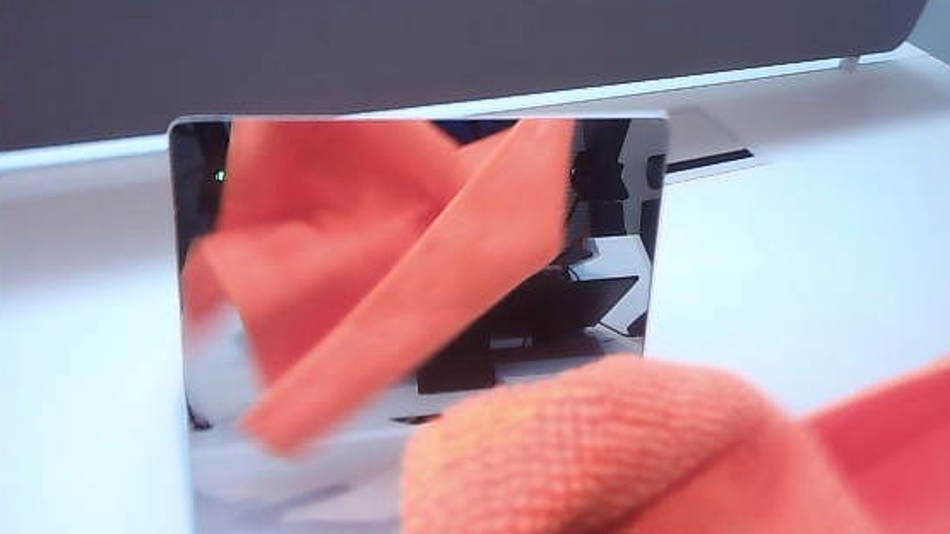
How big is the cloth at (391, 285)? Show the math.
Physical size ≈ 12.6 cm
Edges: (183, 287), (516, 285)
Size in pixels = sqrt((516 - 183)^2 + (287 - 285)^2) = 333 px
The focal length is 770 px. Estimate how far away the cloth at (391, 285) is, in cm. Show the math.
Distance from the camera = focal length * physical size / size in pixels = 770 * 12.6 / 333 = 29.1 cm
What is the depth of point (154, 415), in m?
0.42
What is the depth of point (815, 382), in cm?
54.7
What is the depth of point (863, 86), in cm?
101.3
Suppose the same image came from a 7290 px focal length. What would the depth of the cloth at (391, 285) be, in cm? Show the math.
Distance from the camera = focal length * physical size / size in pixels = 7290 * 12.6 / 333 = 275.8 cm
